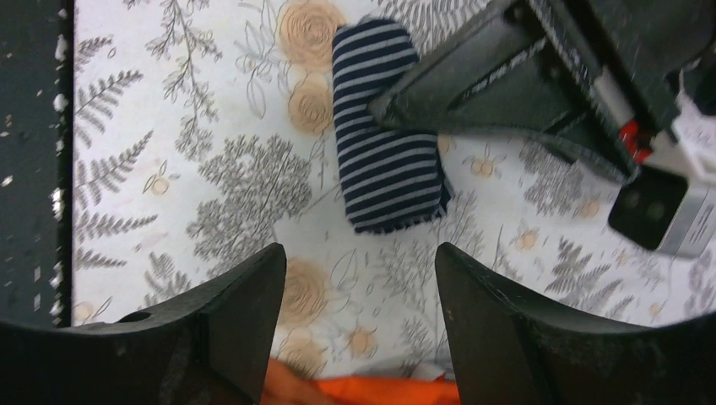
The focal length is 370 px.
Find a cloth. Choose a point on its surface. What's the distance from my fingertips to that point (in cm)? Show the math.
Where the fingertips would meet: pixel (359, 251), depth ≈ 14.9 cm
Cloth: pixel (393, 181), depth ≈ 18.6 cm
Ahead = object depth − fingertip depth = 18.6 − 14.9 = 3.7 cm
Right of the fingertips ≈ 1.7 cm
Down from the fingertips ≈ -3.1 cm
Total distance = √(ahead² + right² + down²) = √(3.7² + 1.7² + (-3.1)²) = 5.1 cm
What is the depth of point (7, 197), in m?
0.169
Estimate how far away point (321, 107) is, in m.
0.207
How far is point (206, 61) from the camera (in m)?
0.189
